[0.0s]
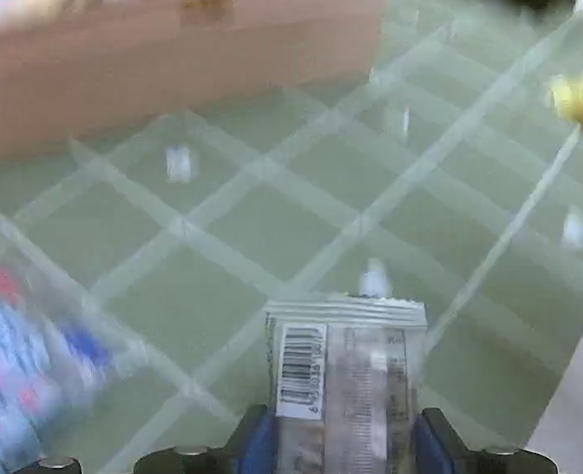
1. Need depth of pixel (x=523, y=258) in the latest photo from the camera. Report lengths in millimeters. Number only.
244
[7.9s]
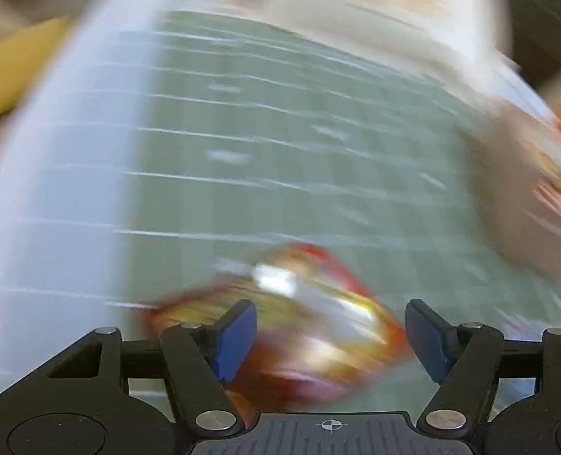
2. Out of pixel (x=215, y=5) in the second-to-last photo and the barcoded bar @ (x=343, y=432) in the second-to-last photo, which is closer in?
barcoded bar @ (x=343, y=432) in the second-to-last photo
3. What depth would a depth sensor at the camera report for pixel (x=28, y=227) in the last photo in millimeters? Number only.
208
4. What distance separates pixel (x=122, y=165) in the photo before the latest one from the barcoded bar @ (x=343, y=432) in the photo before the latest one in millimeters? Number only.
165
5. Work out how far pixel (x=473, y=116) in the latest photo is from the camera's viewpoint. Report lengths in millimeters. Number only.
480
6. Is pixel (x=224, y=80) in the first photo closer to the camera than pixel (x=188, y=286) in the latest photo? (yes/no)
No
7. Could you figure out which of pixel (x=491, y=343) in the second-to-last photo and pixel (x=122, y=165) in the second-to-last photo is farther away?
pixel (x=122, y=165) in the second-to-last photo
